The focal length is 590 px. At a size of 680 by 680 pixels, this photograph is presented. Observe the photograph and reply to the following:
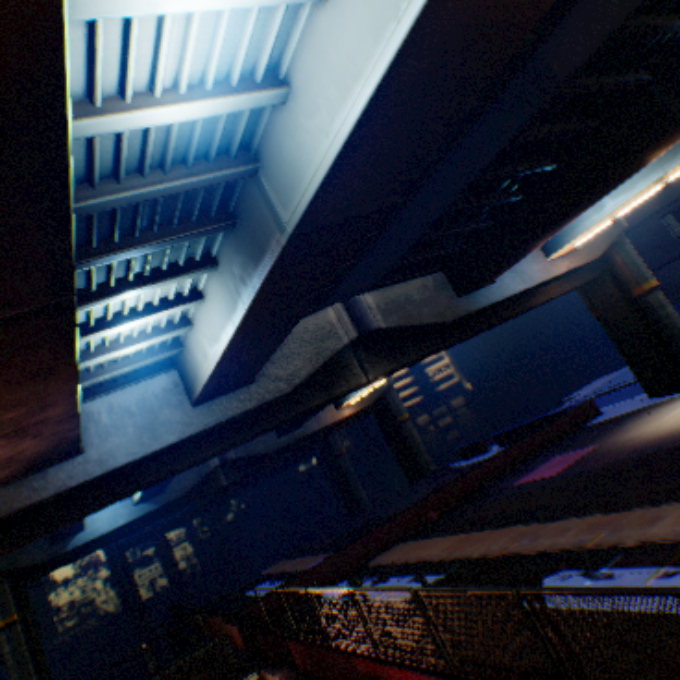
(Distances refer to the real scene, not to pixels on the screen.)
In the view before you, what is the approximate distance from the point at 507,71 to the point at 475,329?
591 inches

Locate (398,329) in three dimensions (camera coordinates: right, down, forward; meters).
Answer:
(2.10, -0.50, 22.32)

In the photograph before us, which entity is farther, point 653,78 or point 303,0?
point 653,78

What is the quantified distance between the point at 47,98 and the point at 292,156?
14.6 ft

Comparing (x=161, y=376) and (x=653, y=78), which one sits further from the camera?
(x=161, y=376)

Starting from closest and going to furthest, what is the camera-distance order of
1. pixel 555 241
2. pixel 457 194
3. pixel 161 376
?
1. pixel 457 194
2. pixel 161 376
3. pixel 555 241

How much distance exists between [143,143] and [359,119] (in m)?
3.16

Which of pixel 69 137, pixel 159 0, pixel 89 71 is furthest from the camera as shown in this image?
pixel 89 71

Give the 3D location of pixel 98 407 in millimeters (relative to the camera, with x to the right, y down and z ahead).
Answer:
(-7088, 1881, 17258)

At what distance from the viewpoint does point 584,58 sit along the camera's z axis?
481 inches

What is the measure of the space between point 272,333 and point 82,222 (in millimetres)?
6430

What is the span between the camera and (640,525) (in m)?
14.2

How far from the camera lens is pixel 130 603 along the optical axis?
80.4m

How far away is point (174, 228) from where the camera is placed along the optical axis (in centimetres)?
1034

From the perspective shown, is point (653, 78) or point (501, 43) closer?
point (501, 43)

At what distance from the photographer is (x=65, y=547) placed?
38582mm

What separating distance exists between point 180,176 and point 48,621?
77.1 meters

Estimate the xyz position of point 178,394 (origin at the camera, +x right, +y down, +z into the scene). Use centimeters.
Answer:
(-502, 158, 1824)

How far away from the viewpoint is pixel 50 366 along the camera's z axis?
959 cm

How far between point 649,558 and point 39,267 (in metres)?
12.0

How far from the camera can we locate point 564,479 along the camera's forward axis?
2249cm

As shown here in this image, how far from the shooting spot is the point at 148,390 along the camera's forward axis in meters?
17.9

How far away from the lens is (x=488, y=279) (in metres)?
23.7
